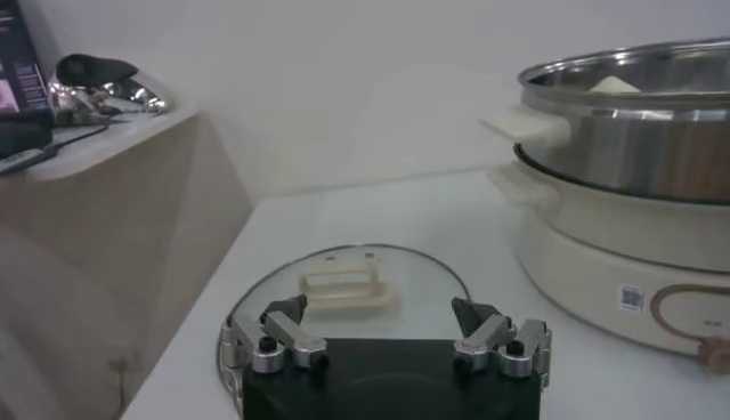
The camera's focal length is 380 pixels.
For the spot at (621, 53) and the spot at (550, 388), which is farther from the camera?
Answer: the spot at (621, 53)
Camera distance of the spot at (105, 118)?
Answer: 24.3 inches
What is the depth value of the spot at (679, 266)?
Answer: 11.0 inches
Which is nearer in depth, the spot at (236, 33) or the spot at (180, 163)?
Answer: the spot at (236, 33)
